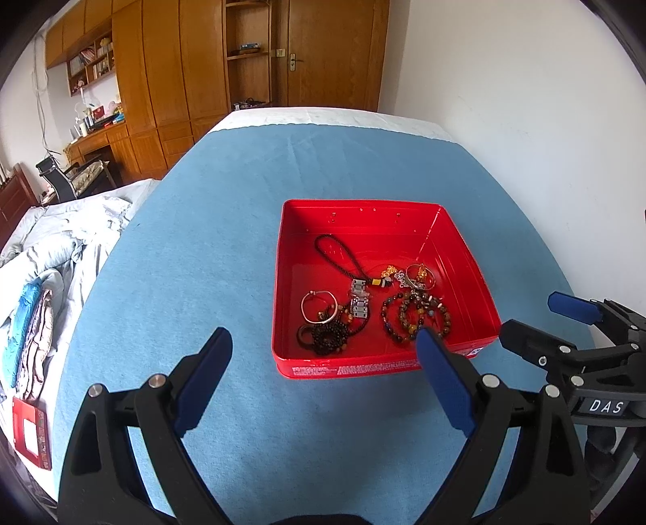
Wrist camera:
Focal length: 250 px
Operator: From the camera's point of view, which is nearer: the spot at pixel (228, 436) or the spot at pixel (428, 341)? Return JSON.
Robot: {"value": "spot at pixel (428, 341)"}
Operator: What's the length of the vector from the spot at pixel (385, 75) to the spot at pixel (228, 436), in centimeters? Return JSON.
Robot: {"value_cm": 265.8}
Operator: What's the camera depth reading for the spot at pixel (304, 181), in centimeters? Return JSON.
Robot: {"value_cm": 49.7}
